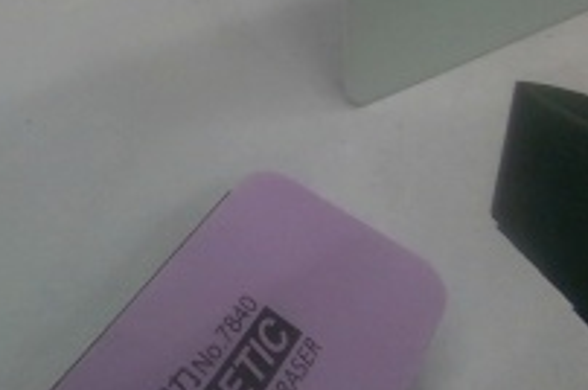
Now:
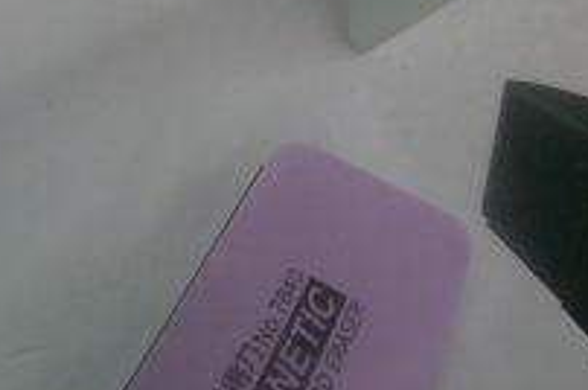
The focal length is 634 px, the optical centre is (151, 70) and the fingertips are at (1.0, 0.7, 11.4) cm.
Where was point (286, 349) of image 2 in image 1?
[226, 379]
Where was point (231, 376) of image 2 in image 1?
out of view
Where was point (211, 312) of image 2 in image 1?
[150, 330]
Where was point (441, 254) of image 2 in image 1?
[412, 300]
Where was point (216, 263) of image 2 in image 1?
[166, 279]
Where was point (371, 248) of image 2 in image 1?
[335, 285]
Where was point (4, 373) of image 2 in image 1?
out of view
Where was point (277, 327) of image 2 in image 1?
[221, 355]
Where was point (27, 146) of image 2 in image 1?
[4, 161]
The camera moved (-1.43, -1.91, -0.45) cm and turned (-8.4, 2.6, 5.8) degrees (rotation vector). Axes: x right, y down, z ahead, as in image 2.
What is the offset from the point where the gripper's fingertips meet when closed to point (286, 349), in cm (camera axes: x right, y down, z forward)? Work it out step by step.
In image 1: (226, 379)
Lens distortion: small
With the camera's turn undone = (226, 379) rotated by (8.4, -2.6, -5.8) degrees = (218, 263)
Disparity in y = 263 - 349 = -86 px
Pixels from centre = 263 - 70 = 193 px
Depth = (focal length × move down - pixels from centre × move ahead) / disparity = (634 × (-1.91) - 193 × (-0.45)) / (-86) = (-1210.94 - (-86.85)) / (-86) = -1124.09 / (-86) = 13.1 cm
Right of the camera = (x - centre x) × depth / focal length = (286 - 151) × 13.1 / 634 = 2.8 cm
Down from the camera = (y - centre y) × depth / focal length = (349 - 70) × 13.1 / 634 = 5.8 cm
From the fingertips = (right, down, depth) - fingertips = (2.8, 5.8, 13.1) - (1.0, 0.7, 11.4) = (1.8, 5.1, 1.7) cm
Between the fingers? no
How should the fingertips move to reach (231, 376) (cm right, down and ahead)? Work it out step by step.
In image 1: out of view, so can't triangulate
Depth ≈ 12.7 cm
Right of the camera = (x - centre x) × depth / focal length = (231 - 151) × 12.7 / 634 = 1.6 cm
Down from the camera = (y - centre y) × depth / focal length = (376 - 70) × 12.7 / 634 = 6.1 cm
From the fingertips = (right, down, depth) - fingertips = (1.6, 6.1, 12.7) - (1.0, 0.7, 11.4) = (0.6, 5.4, 1.3) cm
Between the fingers? no
